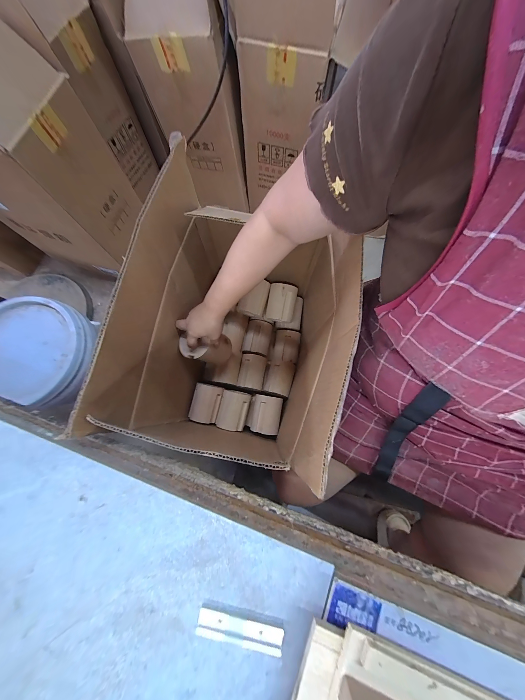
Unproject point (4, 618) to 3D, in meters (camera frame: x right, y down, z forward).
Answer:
(-0.242, 0.252, 0.217)

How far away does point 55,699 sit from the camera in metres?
0.204

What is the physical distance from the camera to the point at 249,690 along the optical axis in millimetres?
206

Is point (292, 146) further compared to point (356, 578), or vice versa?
point (292, 146)

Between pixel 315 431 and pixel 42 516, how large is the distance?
12.08 inches

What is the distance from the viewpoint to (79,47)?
64.0 centimetres

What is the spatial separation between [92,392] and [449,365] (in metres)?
0.364

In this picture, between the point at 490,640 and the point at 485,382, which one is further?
the point at 490,640

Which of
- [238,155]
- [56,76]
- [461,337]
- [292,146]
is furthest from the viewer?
[238,155]

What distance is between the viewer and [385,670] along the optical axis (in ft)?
0.570

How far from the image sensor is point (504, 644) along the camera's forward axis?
0.723 feet

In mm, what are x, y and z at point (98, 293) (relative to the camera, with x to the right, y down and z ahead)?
(-733, -253, 1033)

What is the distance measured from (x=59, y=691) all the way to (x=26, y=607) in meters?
0.075

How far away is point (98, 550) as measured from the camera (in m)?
0.232

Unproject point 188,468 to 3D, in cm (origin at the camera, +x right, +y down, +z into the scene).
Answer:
(-9.7, 15.3, 29.9)

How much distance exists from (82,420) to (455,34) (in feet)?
1.295

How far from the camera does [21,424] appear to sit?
0.270 meters

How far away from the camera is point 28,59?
502 millimetres

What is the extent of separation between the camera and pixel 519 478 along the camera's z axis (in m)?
0.296

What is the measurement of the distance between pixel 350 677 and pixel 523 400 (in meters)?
0.248

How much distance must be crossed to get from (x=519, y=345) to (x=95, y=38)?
4.151 ft

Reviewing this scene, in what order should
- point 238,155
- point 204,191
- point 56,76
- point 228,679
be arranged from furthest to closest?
point 204,191, point 238,155, point 56,76, point 228,679

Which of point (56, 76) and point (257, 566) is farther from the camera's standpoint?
point (56, 76)
